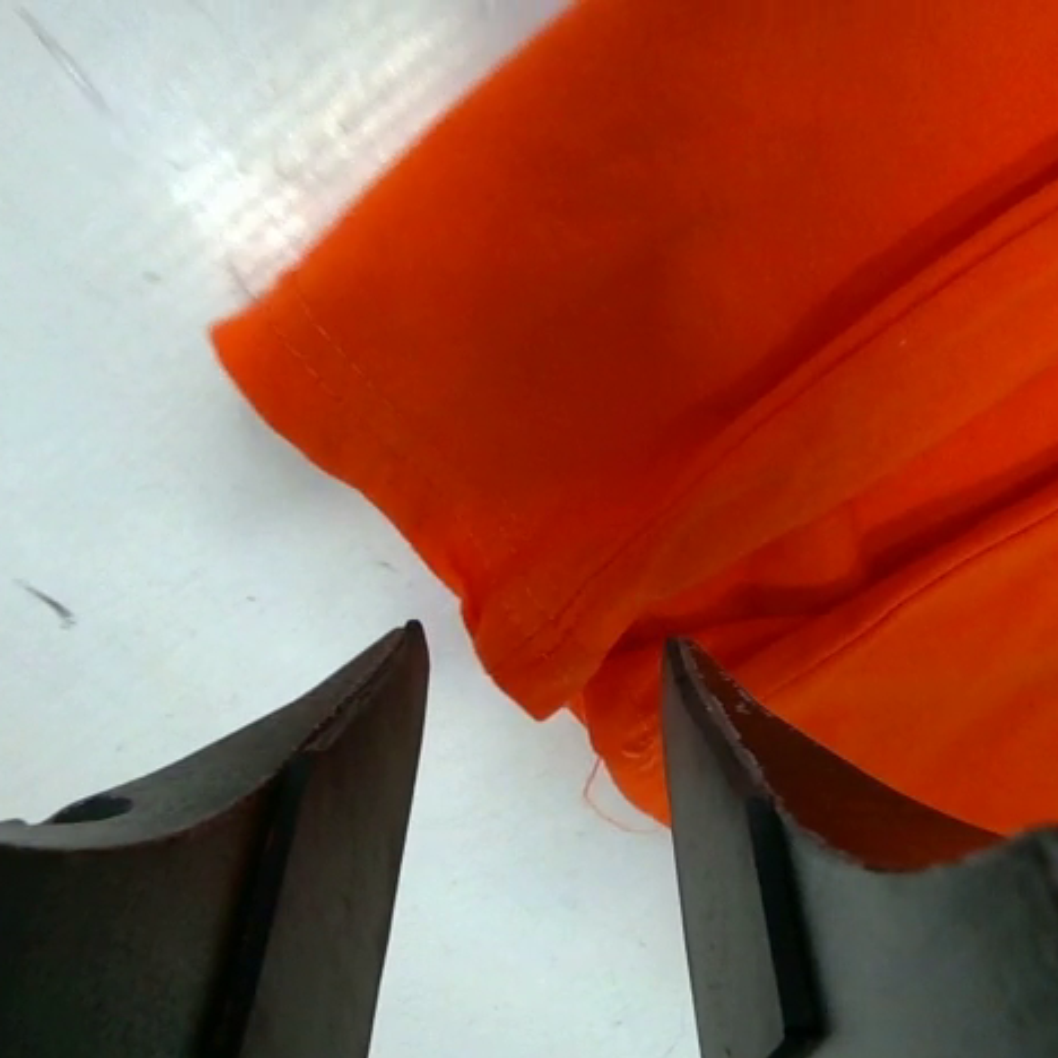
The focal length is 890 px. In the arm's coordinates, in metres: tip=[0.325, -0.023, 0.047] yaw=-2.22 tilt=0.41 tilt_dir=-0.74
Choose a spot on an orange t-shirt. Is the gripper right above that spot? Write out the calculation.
Orange t-shirt: at (844, 344)
Spot straight below the gripper: (543, 597)
Offset right in the picture ≈ 0.053 m
Offset up in the picture ≈ 0.046 m
Picture right, in the arm's axes = (cos(yaw), sin(yaw)) = (cos(-2.22), sin(-2.22)) = (-0.605, -0.797)
Picture up, in the arm's axes = (-sin(yaw), cos(yaw)) = (0.797, -0.605)
Move = offset right × picture right + offset up × picture up = 0.053 × (-0.605, -0.797) + 0.046 × (0.797, -0.605) = (0.005, -0.070) m
Target = tip + move = (0.325, -0.023) + (0.005, -0.070) = (0.330, -0.093) m
Distance to move = √(0.005² + (-0.070)²) = 0.070 m
Lined up (within 0.02 m)? 0.070 ≥ 0.02, so no
